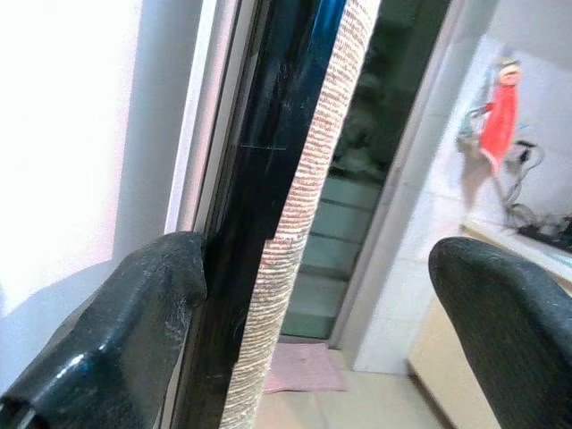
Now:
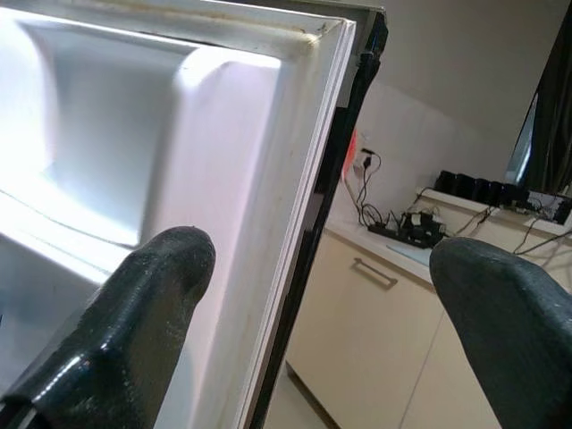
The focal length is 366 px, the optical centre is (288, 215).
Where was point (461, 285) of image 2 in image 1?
on the gripper
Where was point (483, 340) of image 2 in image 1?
on the gripper
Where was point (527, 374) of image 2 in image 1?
on the gripper
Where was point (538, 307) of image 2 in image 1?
on the gripper
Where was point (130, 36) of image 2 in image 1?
out of view
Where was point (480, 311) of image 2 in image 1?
on the gripper
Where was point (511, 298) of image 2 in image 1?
on the gripper
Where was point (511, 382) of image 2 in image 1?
on the gripper
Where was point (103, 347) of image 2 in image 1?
on the gripper
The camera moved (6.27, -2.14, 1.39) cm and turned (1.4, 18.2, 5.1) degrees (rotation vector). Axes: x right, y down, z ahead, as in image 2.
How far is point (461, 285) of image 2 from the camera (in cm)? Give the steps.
Match in image 1: it moves with the camera, so can't triangulate
Depth by eye ≈ 8.8 cm
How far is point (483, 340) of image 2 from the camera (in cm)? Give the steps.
Match in image 1: it moves with the camera, so can't triangulate
Depth by eye ≈ 8.0 cm
